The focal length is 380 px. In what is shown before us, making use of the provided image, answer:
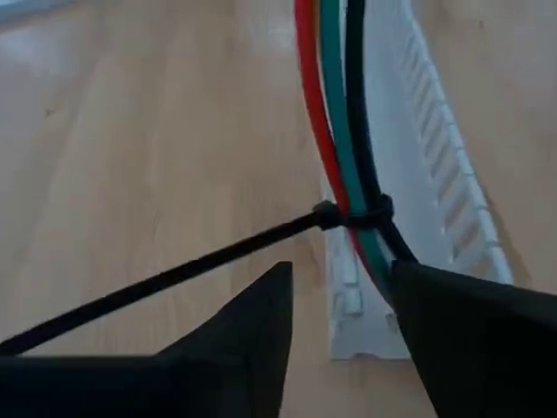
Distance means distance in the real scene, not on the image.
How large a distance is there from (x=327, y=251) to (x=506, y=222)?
0.293 ft

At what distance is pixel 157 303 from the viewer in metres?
0.153

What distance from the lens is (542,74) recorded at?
0.244 metres

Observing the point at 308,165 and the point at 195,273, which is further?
the point at 308,165

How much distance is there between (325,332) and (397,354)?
0.093ft

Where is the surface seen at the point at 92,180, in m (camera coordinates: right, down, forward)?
(-0.090, -0.014, 0.191)

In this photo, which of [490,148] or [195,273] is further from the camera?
[490,148]

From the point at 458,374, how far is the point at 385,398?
67 mm

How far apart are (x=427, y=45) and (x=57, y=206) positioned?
0.836 feet

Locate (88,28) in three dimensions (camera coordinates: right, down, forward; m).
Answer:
(-0.132, -0.126, 0.275)

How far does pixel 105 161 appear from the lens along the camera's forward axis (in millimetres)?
199

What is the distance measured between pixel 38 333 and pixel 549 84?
0.316 metres

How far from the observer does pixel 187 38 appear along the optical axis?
267mm

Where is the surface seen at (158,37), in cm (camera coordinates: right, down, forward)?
(-8.2, -11.9, 26.8)

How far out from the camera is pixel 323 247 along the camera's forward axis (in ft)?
0.547

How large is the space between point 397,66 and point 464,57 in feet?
0.178

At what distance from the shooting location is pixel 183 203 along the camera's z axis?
0.182 m

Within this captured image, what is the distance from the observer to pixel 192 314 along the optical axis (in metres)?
0.150

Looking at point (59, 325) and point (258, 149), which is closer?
point (59, 325)

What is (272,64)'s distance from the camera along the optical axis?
0.249m

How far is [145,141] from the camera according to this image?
20.8 cm

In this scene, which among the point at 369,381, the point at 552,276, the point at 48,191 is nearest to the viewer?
the point at 369,381

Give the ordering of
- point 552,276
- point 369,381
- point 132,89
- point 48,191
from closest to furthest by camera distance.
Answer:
point 369,381
point 552,276
point 48,191
point 132,89
